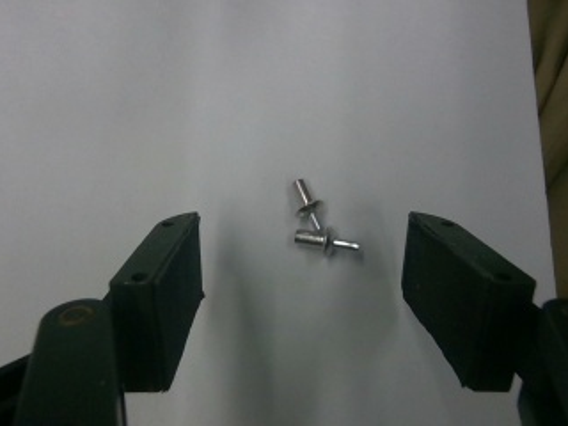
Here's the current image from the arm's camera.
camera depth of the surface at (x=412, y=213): 9.3 cm
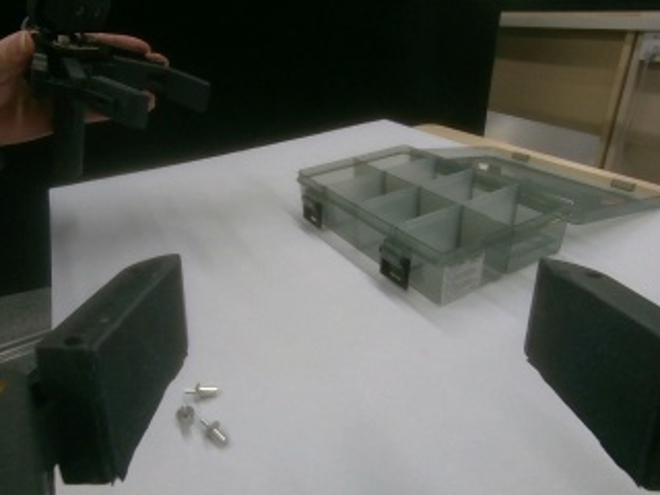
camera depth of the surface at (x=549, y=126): 115.5 cm
